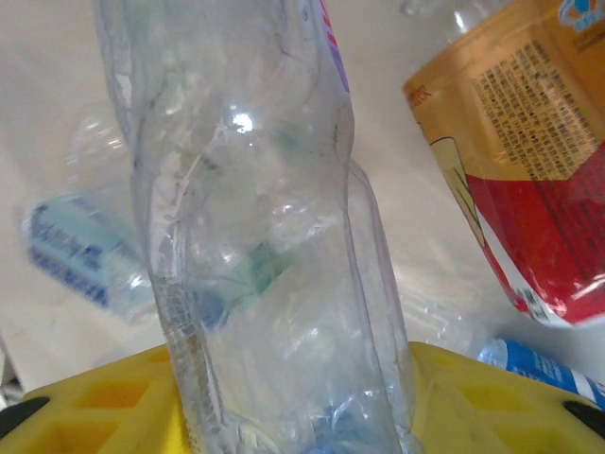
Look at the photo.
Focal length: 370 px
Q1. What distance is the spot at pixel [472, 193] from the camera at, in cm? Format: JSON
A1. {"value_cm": 11.5}

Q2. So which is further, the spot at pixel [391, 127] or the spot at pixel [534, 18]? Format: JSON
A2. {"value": "spot at pixel [391, 127]"}

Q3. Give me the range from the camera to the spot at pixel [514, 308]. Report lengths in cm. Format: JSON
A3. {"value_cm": 16.8}

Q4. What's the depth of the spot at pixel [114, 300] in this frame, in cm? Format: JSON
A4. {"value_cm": 22.2}

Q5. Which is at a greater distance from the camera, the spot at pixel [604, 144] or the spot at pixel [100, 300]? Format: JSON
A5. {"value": "spot at pixel [100, 300]"}

